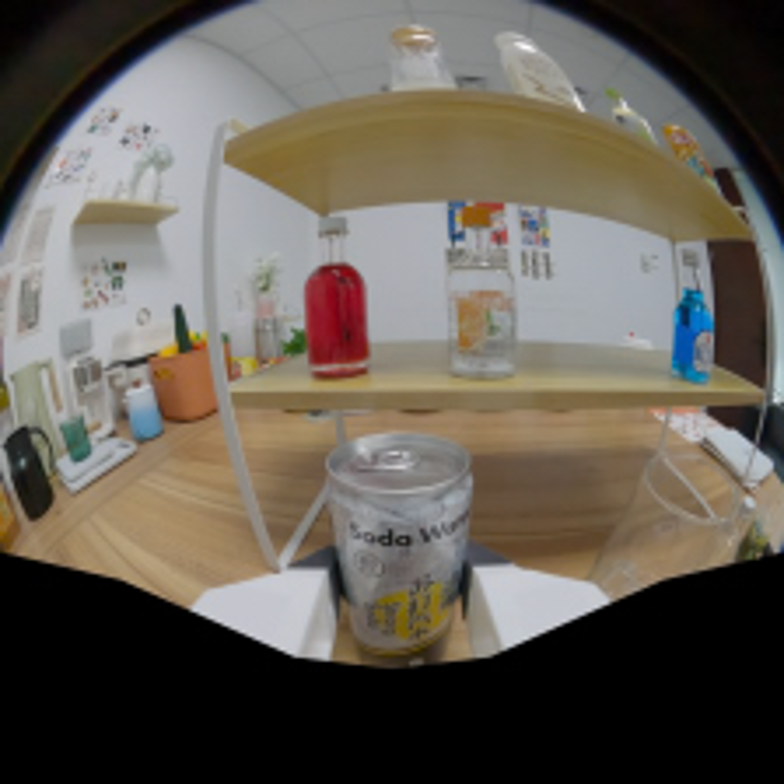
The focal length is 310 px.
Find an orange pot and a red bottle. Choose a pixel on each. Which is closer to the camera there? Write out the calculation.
Orange pot: at (183, 386), depth ≈ 53.5 cm
Red bottle: at (337, 313), depth ≈ 16.6 cm
Compare the depths: 16.6 < 53.5
Closer to the camera: red bottle
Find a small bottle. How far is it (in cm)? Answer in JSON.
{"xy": [481, 285], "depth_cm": 14.4}
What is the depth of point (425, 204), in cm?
170.1
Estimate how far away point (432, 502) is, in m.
0.084
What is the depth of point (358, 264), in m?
1.889
